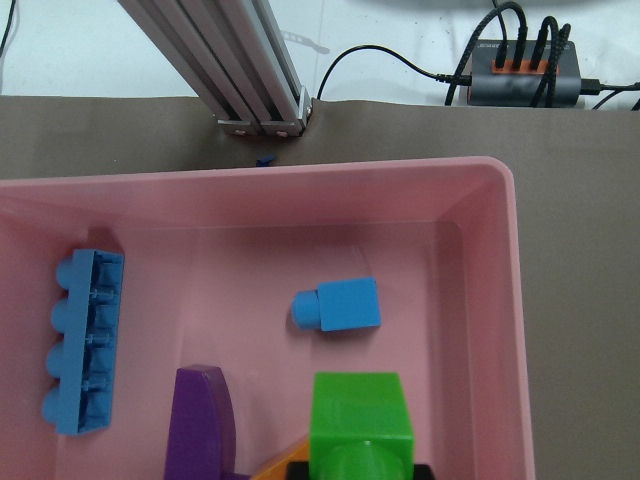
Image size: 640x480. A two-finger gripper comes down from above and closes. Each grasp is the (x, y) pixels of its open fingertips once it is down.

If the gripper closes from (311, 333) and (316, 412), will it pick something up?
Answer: No

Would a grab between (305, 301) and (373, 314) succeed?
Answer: No

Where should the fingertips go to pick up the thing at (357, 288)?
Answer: [[336, 269], [340, 345]]

